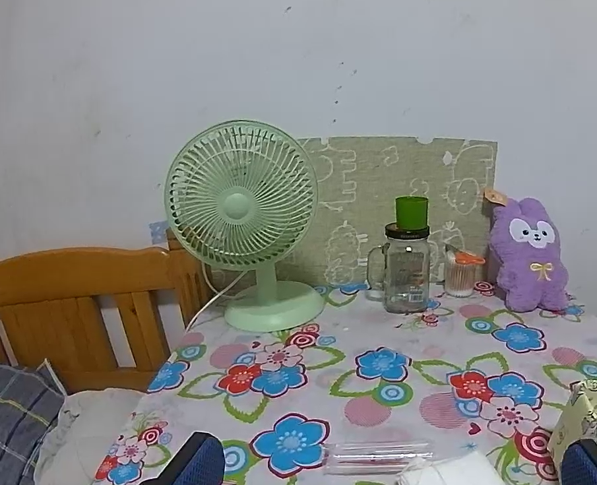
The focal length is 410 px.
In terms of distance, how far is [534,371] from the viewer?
1.448ft

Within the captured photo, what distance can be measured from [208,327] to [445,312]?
40.2 centimetres

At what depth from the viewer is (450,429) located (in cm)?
36.9

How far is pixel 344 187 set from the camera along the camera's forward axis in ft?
2.461

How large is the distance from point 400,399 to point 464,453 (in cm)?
11.1

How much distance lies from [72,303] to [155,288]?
0.246m

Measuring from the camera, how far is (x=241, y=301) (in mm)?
702

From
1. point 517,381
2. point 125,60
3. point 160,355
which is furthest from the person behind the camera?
point 160,355

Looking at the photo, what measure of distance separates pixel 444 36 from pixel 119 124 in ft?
2.105

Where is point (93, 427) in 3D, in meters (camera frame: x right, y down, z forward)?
(-0.350, 0.271, 0.551)

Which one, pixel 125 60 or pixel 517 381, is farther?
pixel 125 60

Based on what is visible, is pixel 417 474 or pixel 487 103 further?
pixel 487 103

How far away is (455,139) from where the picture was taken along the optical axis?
698 mm

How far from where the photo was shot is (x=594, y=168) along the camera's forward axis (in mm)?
659

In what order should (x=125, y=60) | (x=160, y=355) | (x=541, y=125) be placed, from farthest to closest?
(x=160, y=355) → (x=125, y=60) → (x=541, y=125)

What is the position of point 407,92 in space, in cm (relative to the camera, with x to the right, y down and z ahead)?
(18.1, -27.8, 68.6)

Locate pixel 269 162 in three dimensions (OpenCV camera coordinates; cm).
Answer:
(-4.0, -10.5, 52.9)

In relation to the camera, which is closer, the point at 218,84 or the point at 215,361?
the point at 215,361

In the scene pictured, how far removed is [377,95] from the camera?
27.37 inches

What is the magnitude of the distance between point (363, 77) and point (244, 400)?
0.565 meters

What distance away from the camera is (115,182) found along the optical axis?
79.5 centimetres

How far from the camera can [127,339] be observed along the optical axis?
0.862 meters

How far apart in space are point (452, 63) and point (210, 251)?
52.7 centimetres
